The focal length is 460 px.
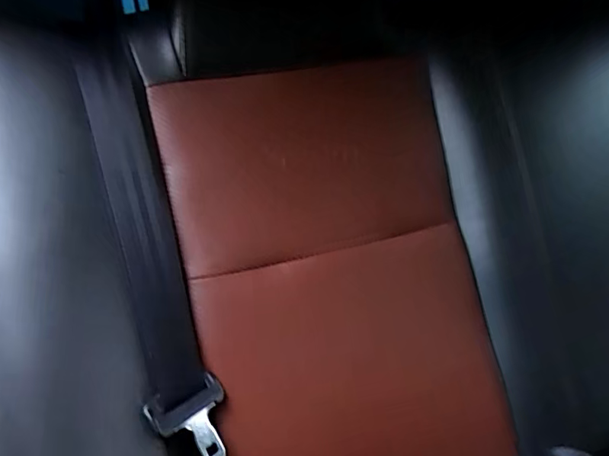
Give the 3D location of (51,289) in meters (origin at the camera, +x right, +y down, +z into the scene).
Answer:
(-0.208, 0.050, 0.371)

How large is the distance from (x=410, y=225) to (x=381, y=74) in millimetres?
181

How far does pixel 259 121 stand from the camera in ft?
1.577

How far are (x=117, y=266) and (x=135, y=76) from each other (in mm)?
186

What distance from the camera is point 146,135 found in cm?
45.0

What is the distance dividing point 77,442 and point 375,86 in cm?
46.8

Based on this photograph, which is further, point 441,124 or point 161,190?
point 441,124

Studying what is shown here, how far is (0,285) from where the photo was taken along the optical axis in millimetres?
356

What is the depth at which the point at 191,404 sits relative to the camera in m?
0.399

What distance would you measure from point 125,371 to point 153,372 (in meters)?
0.025

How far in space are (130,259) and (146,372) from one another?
101mm

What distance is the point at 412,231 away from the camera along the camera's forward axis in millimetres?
536

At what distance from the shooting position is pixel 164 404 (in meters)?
0.390

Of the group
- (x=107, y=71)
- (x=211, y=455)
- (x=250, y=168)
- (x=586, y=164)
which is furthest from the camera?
(x=586, y=164)

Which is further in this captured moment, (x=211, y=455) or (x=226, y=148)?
(x=226, y=148)

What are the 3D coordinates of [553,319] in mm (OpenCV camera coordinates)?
(304, 112, 569)

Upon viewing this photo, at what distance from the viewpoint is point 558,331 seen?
569 millimetres

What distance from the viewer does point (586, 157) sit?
57.0 centimetres

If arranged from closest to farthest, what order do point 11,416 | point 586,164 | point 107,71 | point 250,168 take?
1. point 11,416
2. point 107,71
3. point 250,168
4. point 586,164

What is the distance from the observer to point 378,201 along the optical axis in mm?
559

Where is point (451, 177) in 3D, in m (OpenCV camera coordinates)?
(0.172, -0.059, 0.544)

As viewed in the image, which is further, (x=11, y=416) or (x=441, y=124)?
(x=441, y=124)

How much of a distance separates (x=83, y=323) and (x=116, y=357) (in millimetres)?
39
